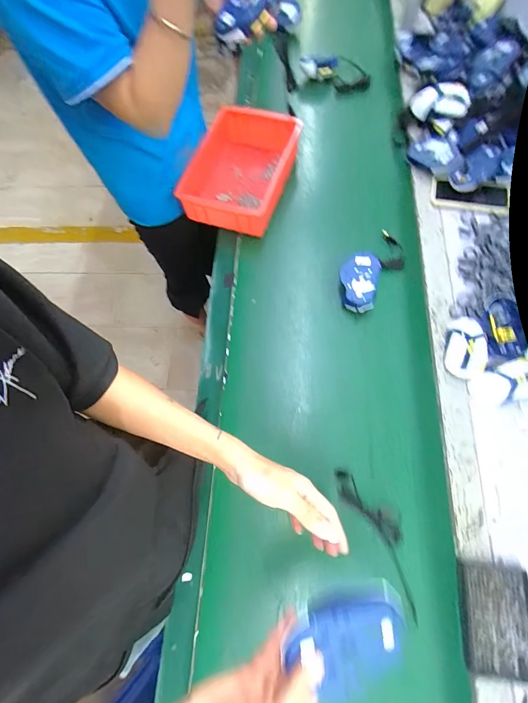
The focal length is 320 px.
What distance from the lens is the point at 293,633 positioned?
0.300m

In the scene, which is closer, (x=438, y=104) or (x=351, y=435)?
(x=351, y=435)

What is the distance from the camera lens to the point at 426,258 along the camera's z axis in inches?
26.86

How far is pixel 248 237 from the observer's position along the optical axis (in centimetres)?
74.2

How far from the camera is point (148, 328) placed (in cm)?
148.7

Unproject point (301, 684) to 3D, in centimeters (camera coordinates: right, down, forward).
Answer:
(3.2, 28.6, 27.4)

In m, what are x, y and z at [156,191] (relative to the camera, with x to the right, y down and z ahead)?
(-0.226, -0.339, 0.675)

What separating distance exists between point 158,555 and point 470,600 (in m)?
0.457

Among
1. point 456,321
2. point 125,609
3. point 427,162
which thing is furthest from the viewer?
point 427,162

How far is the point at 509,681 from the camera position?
43.2 centimetres

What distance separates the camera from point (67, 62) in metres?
0.435

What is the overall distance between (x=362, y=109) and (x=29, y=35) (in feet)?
2.549

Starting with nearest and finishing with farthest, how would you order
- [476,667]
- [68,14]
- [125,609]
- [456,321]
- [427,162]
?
[125,609], [68,14], [476,667], [456,321], [427,162]

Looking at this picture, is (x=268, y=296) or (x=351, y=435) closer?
(x=351, y=435)

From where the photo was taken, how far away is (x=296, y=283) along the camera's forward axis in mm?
685

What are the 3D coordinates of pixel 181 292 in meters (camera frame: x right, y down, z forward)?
(-0.261, -0.186, 1.010)

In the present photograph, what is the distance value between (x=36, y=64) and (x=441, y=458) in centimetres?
89.3

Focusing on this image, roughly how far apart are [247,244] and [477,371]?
536mm

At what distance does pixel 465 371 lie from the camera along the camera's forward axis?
576 mm

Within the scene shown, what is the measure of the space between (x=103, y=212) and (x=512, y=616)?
207.6 centimetres

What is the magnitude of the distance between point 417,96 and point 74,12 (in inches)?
27.95

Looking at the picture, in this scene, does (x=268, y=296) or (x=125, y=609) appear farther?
(x=268, y=296)

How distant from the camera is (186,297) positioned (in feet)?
3.371
